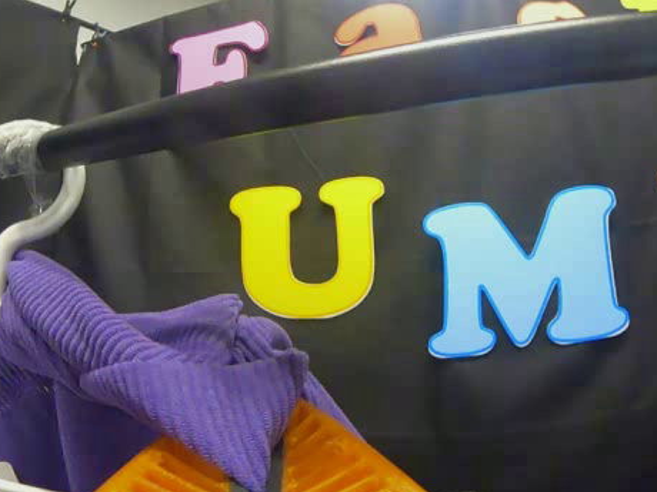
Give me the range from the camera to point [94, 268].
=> Around 0.970m
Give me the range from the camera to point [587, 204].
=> Around 0.723m
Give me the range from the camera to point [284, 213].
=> Around 0.935m
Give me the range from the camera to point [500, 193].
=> Around 0.792m
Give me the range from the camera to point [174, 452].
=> Around 0.099m
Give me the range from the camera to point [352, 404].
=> Around 0.777m
